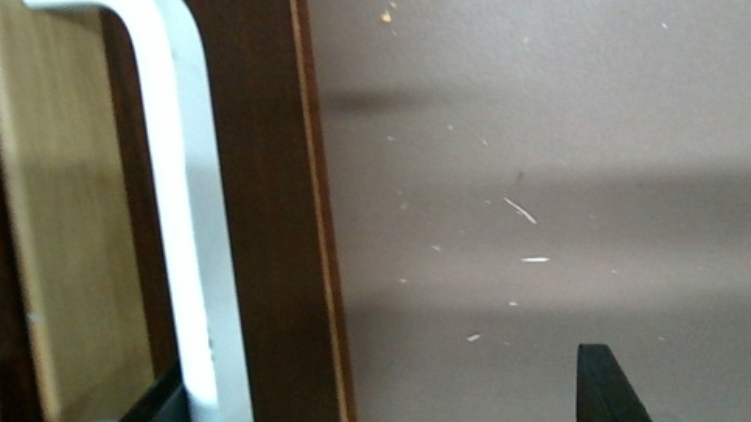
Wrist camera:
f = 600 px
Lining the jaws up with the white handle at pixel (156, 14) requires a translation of 4.7 centimeters to the left and 9.0 centimeters up.
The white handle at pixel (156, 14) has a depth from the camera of 12.2 centimeters.
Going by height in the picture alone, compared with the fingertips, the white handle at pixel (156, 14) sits higher.
